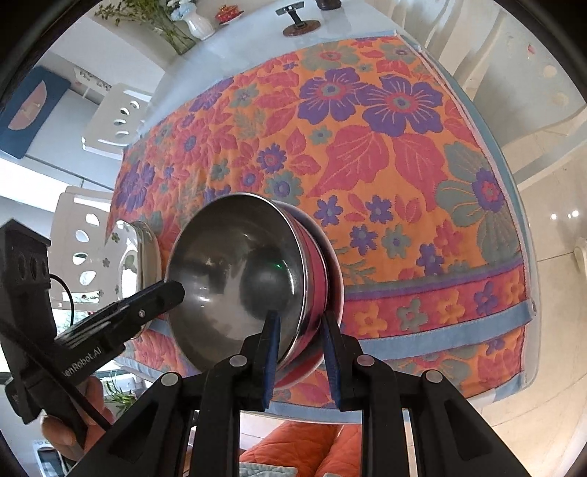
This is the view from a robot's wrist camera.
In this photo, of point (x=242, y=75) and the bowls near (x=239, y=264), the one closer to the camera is the bowls near (x=239, y=264).
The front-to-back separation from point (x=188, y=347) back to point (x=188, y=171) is 17 cm.
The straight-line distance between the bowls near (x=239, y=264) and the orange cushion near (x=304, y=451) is 42 cm.
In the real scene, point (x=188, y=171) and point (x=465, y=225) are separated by 38 cm, point to point.
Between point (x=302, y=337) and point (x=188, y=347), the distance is 10 cm.
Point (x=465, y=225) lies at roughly 17 cm from the camera.
